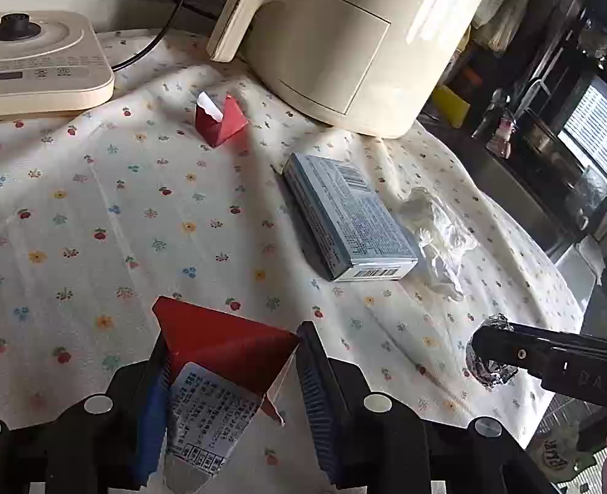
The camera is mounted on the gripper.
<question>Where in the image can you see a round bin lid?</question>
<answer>There isn't a round bin lid in this view.</answer>
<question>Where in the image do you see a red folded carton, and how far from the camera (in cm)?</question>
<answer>(221, 359), 10.0 centimeters</answer>
